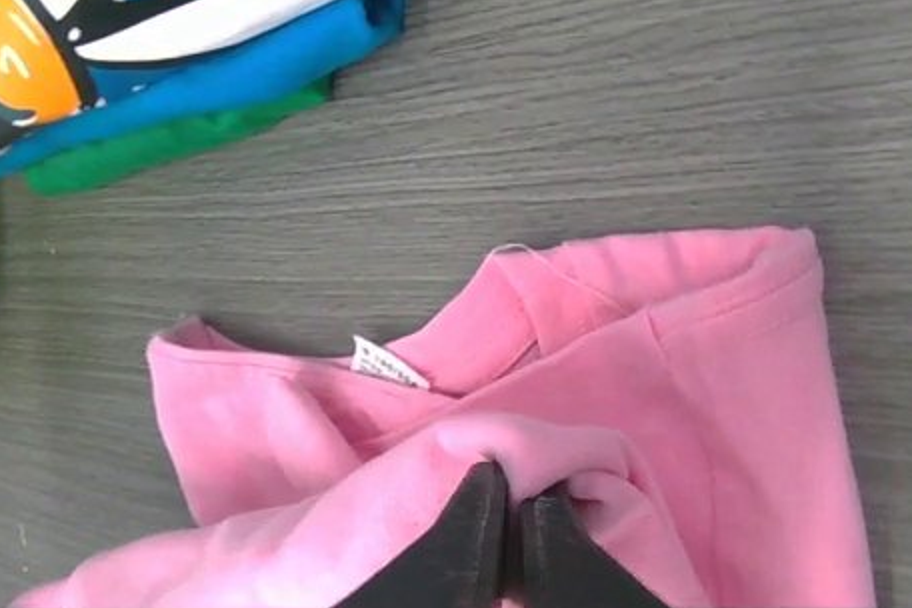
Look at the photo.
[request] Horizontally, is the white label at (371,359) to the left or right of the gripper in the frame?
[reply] left
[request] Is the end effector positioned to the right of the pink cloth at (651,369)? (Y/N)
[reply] N
